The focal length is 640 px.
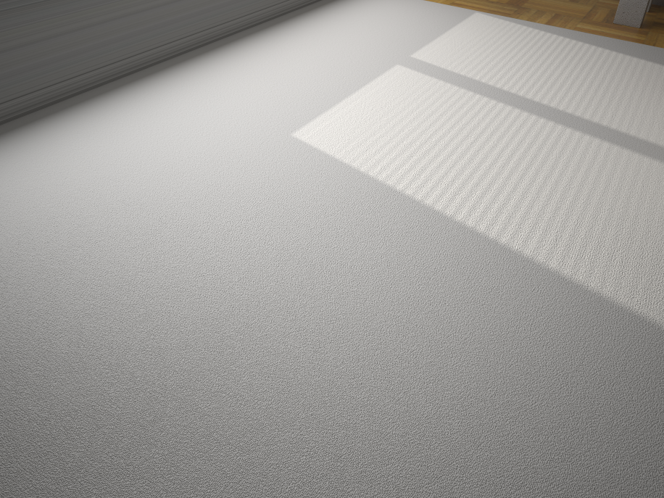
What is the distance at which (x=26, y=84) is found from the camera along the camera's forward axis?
2854 millimetres

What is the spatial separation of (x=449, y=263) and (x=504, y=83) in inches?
74.3

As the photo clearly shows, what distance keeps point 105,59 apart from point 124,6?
0.94ft

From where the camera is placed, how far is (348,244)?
7.42 feet

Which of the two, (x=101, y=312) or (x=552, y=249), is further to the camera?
(x=552, y=249)

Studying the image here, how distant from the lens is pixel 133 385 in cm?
169

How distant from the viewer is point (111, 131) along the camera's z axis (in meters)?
2.84

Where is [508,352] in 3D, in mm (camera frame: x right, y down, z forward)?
(511, 298, 1881)

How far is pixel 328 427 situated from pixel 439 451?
0.28 m

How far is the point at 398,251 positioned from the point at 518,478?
91cm

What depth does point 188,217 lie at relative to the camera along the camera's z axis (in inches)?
91.6

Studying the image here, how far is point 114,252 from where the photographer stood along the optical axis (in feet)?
6.99

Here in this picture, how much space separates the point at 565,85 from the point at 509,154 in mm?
1103

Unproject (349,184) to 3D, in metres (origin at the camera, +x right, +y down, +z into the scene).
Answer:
(0.07, -0.26, 2.60)

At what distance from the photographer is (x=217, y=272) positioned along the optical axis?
2083 millimetres

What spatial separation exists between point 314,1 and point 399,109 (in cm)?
202

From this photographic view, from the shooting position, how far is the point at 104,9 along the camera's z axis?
3.08m

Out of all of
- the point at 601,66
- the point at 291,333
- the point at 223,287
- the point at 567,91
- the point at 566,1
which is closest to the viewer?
the point at 291,333

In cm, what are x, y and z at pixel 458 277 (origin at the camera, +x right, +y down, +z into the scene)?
(42, 10, 215)

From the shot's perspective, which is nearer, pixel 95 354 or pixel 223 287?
pixel 95 354

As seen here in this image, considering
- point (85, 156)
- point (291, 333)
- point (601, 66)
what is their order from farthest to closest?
point (601, 66)
point (85, 156)
point (291, 333)

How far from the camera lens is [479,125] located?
10.4 ft

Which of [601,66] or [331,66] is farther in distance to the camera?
[601,66]
